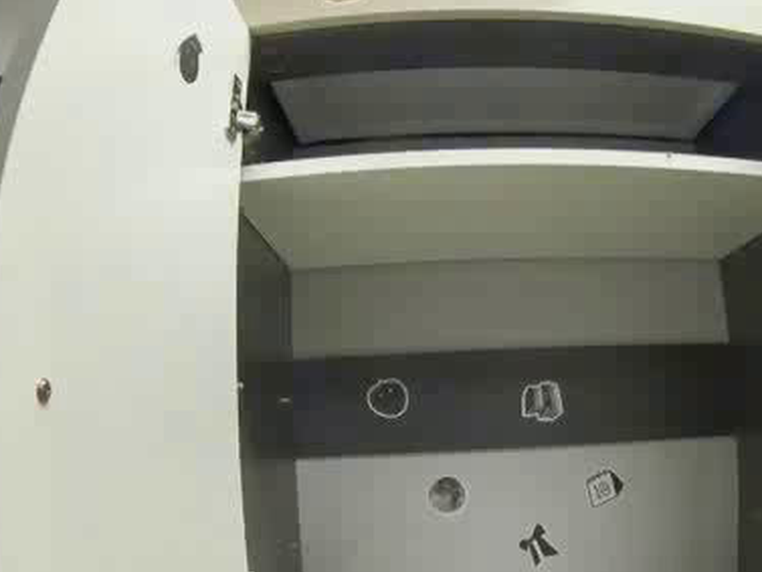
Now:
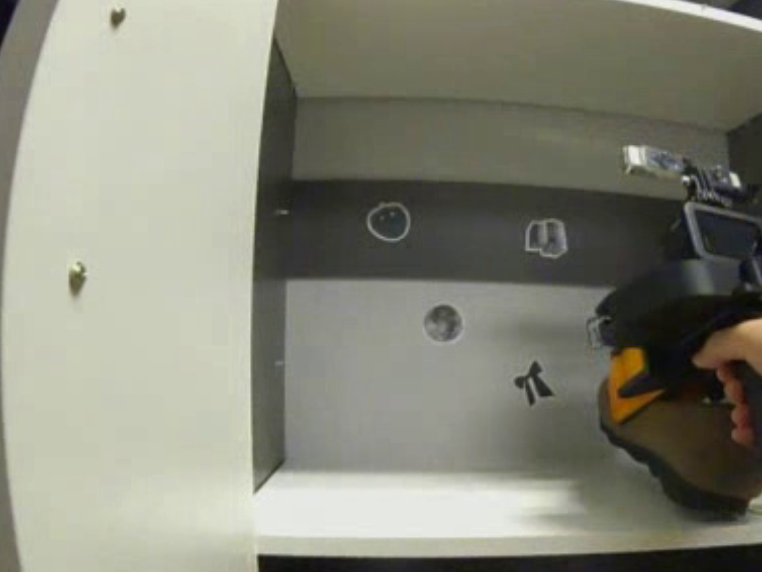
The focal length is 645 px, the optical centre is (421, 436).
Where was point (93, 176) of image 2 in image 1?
[60, 551]
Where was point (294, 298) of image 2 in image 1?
[303, 478]
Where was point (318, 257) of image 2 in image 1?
[323, 438]
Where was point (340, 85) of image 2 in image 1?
[327, 257]
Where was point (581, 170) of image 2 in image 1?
[570, 326]
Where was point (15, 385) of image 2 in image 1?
out of view
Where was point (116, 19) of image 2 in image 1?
[41, 400]
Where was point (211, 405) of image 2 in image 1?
out of view
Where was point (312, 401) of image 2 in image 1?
out of view
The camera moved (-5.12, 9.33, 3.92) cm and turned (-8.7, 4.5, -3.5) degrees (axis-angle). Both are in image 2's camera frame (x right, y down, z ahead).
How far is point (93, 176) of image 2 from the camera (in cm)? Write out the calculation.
Same point in image 1: (60, 551)
Lens distortion: too large to triangulate
Estimated depth: about 15.6 cm
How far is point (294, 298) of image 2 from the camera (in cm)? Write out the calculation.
Same point in image 1: (303, 478)
Lens distortion: too large to triangulate
Estimated depth: about 64.5 cm
